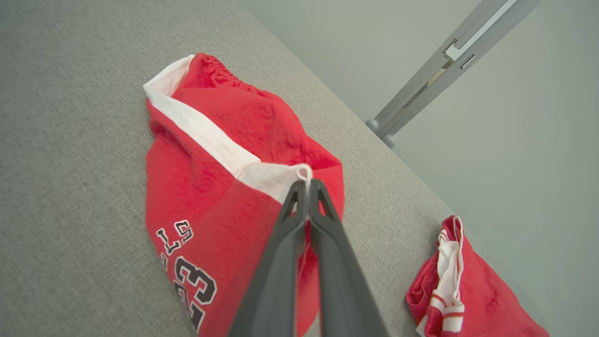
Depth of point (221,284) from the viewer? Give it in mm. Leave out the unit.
127
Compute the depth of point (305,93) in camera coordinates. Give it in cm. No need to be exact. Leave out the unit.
36
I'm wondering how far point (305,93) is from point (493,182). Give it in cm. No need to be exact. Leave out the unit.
53
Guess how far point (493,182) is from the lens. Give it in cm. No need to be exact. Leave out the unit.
56
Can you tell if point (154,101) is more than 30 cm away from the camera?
no
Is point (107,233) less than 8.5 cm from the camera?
no
